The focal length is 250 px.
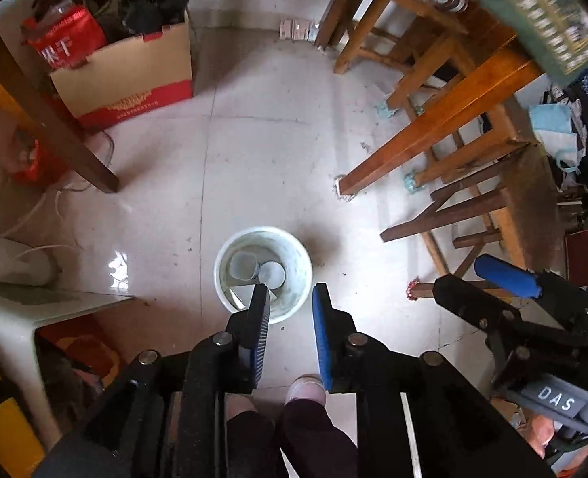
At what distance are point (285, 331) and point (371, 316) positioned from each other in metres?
0.258

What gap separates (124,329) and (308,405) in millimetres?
495

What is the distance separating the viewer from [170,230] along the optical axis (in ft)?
1.876

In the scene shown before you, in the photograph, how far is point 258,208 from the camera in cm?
63.9

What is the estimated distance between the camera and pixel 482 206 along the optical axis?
14.29 inches

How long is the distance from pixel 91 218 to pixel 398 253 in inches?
35.93

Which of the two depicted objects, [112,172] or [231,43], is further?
[231,43]

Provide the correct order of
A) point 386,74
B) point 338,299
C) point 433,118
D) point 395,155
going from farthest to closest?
1. point 386,74
2. point 338,299
3. point 395,155
4. point 433,118

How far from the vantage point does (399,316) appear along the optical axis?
2.311 ft

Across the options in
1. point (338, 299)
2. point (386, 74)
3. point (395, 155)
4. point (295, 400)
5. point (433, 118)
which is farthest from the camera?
point (386, 74)

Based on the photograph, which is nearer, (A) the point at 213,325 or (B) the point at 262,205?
(A) the point at 213,325

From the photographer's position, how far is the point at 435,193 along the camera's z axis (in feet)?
2.565

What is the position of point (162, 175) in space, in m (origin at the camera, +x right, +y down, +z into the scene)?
(-0.353, -0.166, 0.583)

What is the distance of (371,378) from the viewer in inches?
2.39

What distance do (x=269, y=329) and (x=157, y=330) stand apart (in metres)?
0.289

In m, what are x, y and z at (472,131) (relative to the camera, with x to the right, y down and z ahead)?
(0.933, -0.548, 0.959)

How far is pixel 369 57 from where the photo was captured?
0.686 meters

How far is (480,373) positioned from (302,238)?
1.104 metres

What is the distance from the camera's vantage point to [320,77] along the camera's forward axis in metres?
0.765

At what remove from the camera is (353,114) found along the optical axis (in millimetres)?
772

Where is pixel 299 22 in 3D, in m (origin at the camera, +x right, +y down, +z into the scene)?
(0.024, -0.863, 0.715)

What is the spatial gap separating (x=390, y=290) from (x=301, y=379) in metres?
0.366

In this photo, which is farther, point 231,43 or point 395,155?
point 231,43
